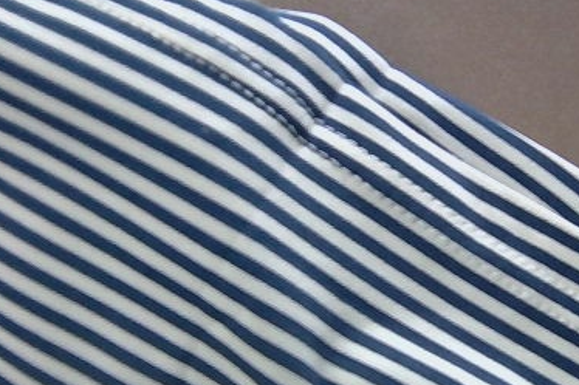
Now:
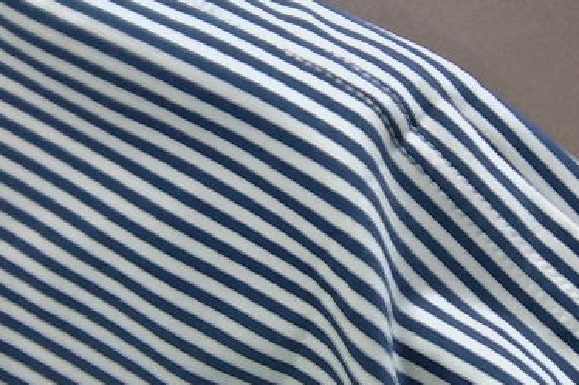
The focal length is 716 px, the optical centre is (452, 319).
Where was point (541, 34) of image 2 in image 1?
[456, 40]
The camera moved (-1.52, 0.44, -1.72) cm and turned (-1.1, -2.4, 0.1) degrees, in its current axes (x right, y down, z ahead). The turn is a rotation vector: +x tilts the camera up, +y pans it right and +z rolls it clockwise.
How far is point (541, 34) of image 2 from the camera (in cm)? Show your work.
In image 1: (456, 40)
Lens distortion: small
Without the rotation = (456, 40) rotated by (1.1, 2.4, -0.1) degrees = (486, 24)
Shift in x = 486 - 541 = -55 px
Pixels from centre = 486 - 452 = 34 px
Depth = (focal length × move right - pixels from centre × move ahead) / shift = (716 × (-1.52) - 34 × (-1.72)) / (-55) = (-1088.32 - (-58.48)) / (-55) = -1029.84 / (-55) = 18.7 cm
